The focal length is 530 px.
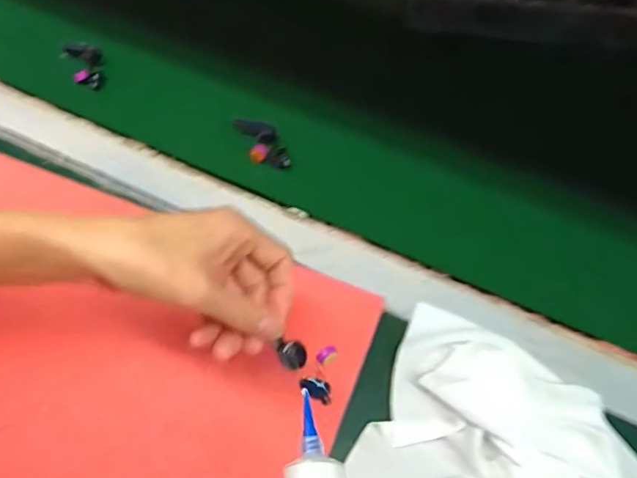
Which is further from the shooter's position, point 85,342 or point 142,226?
point 85,342

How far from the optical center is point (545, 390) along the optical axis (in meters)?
0.340

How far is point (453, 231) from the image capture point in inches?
18.73

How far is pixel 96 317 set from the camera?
333 mm

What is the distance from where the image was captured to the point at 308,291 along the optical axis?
345 mm

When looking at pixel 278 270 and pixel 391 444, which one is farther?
pixel 391 444

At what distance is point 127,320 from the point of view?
33.4cm

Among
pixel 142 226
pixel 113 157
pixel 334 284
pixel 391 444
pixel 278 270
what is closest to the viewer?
pixel 142 226

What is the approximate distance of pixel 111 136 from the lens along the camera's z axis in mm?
405

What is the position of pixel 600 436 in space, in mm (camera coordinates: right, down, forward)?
(163, 118, 329)

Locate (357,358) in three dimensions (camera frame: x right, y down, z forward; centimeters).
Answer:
(2.3, 7.7, 33.5)

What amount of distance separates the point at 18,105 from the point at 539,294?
447 millimetres

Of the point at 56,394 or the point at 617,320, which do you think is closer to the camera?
the point at 56,394

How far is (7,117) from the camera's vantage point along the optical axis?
1.318ft

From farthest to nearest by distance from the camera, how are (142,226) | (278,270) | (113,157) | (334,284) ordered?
1. (113,157)
2. (334,284)
3. (278,270)
4. (142,226)

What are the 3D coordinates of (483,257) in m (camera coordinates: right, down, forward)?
(0.135, 0.018, 0.471)

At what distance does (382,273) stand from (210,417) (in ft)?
0.504

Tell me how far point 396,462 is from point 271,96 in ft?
0.945

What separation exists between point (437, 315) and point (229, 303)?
0.163 metres

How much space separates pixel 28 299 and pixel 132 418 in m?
0.111

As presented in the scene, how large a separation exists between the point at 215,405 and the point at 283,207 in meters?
0.152

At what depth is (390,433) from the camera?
1.061 ft

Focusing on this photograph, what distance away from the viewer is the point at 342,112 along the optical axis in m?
0.439
